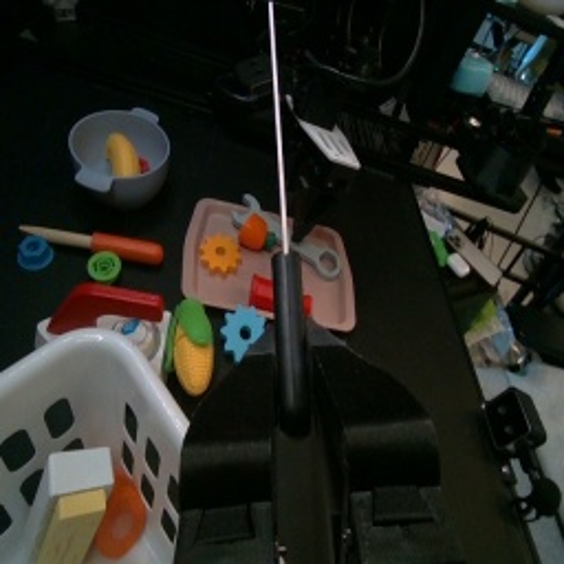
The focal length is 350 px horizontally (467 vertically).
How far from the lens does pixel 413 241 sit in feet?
1.91

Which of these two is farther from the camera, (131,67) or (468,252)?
(468,252)

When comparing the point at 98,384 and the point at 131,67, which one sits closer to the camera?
the point at 98,384

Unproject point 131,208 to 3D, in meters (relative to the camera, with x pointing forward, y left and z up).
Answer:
(0.405, 0.178, 0.068)

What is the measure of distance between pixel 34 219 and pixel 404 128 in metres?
0.80

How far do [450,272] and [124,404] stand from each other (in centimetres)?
93.3

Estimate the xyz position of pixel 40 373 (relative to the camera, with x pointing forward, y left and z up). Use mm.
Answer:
(194, 137, -38)

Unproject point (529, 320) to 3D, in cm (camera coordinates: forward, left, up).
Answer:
(76.7, -55.4, -6.0)

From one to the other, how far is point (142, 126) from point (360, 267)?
331 millimetres

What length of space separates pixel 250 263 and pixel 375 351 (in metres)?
0.18

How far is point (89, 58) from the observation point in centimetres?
55.8

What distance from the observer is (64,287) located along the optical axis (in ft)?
1.12

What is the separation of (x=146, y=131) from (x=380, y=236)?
366 millimetres

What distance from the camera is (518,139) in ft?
2.51

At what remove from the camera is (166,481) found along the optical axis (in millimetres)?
218

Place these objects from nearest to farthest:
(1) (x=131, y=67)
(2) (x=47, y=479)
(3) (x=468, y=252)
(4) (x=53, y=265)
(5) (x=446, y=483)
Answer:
(5) (x=446, y=483), (2) (x=47, y=479), (4) (x=53, y=265), (1) (x=131, y=67), (3) (x=468, y=252)

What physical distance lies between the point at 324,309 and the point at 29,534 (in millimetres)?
322

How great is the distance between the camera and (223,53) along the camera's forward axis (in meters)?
0.71

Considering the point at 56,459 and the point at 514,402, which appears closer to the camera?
the point at 56,459

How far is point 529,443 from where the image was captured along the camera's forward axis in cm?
37.0

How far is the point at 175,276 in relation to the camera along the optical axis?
389 millimetres

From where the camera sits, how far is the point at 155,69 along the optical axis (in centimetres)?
61.0

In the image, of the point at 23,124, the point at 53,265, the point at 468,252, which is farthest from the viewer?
the point at 468,252
